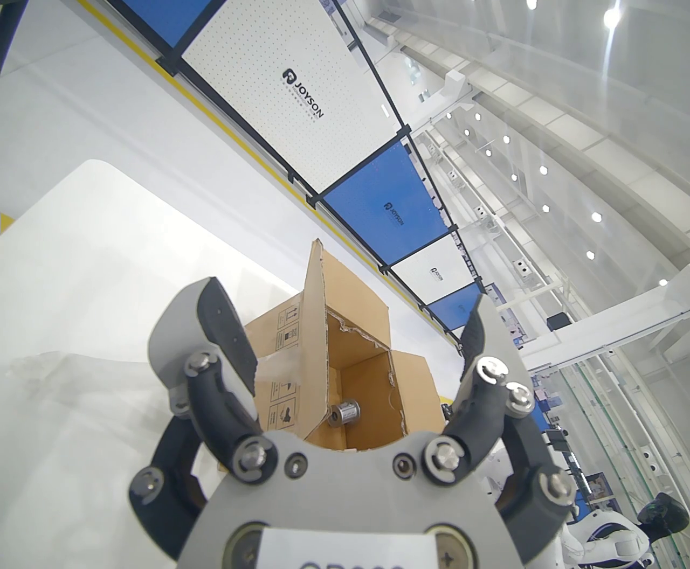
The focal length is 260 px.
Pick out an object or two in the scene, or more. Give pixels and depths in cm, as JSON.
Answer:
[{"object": "box", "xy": [345, 373], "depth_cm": 65.6}]

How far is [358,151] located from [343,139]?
0.171m

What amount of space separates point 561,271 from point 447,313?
361.4cm

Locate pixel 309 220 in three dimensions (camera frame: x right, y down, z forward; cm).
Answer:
(-39.3, -62.1, 246.3)

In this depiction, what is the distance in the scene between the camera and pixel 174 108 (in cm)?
157.0

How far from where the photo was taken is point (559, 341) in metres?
4.740

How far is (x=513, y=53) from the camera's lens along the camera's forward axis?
200.28 inches

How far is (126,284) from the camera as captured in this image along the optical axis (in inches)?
14.08

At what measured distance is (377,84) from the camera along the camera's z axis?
1921 mm

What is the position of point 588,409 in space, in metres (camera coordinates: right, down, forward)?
(5.023, 2.643, 5.072)

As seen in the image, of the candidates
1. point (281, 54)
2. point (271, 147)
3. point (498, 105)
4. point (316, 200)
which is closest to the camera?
point (281, 54)

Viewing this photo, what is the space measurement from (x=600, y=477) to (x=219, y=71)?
8517mm

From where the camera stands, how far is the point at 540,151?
18.379ft

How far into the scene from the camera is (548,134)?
5.227 metres

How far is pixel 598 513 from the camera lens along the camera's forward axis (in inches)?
50.41

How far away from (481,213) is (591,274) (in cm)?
281.7

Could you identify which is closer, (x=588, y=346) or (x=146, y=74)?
(x=146, y=74)

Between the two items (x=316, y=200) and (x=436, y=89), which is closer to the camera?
(x=316, y=200)
